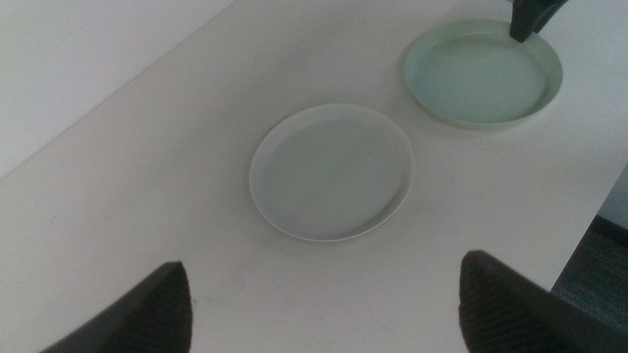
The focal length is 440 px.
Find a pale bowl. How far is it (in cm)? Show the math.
Position in the image: (332, 172)
Endpoints: (249, 172), (414, 172)
Size in the image = 414 − 249 = 165 px
Physical size ≈ 19.5 cm
Depth = focal length × physical size / size in the image = 440 × 19.5 / 165 = 52.0 cm
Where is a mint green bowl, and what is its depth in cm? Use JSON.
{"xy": [483, 73], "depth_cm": 58.6}
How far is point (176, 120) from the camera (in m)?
0.634
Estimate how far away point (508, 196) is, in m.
0.476
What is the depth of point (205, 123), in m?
0.622
